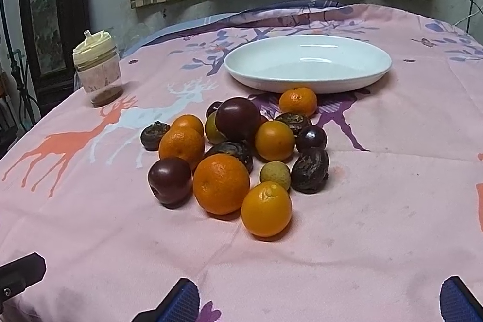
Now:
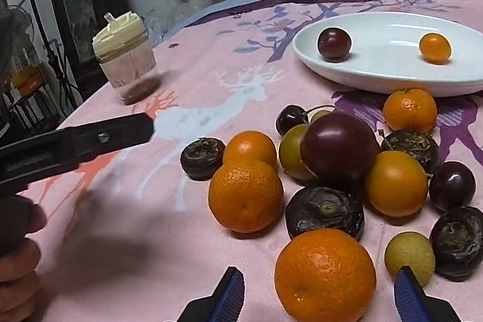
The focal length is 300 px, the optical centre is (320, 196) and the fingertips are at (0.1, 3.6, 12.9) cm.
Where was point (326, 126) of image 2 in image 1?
[229, 104]
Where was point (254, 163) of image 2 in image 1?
[187, 129]
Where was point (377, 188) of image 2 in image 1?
[260, 141]
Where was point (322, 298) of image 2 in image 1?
[215, 184]
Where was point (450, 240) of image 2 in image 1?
[301, 165]
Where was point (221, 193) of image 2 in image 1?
[165, 145]
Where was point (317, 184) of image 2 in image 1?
[224, 141]
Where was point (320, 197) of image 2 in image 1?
[225, 147]
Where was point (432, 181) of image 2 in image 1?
[297, 138]
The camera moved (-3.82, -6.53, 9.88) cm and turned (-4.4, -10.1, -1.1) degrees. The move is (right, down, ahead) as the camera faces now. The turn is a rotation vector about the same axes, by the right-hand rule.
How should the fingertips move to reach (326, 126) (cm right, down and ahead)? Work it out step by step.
Match in image 1: (229, 104)
Lens distortion: too large to triangulate
Depth by eye ≈ 15.4 cm
Right of the camera = (x - centre x) · depth / focal length = (326 - 320) · 15.4 / 300 = 0.3 cm
Down from the camera = (y - centre y) · depth / focal length = (126 - 196) · 15.4 / 300 = -3.6 cm
From the fingertips = (right, down, depth) - fingertips = (0.3, -3.6, 15.4) - (0.1, 3.6, 12.9) = (0.2, -7.2, 2.5) cm
If I closed now, would that point be between the fingertips? no
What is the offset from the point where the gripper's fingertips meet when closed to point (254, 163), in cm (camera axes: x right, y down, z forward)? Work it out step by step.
Match in image 1: (187, 129)
Lens distortion: too large to triangulate
Depth by eye ≈ 16.6 cm
Right of the camera = (x - centre x) · depth / focal length = (254 - 320) · 16.6 / 300 = -3.7 cm
Down from the camera = (y - centre y) · depth / focal length = (163 - 196) · 16.6 / 300 = -1.8 cm
From the fingertips = (right, down, depth) - fingertips = (-3.7, -1.8, 16.6) - (0.1, 3.6, 12.9) = (-3.8, -5.4, 3.7) cm
If I closed now, would that point be between the fingertips? no
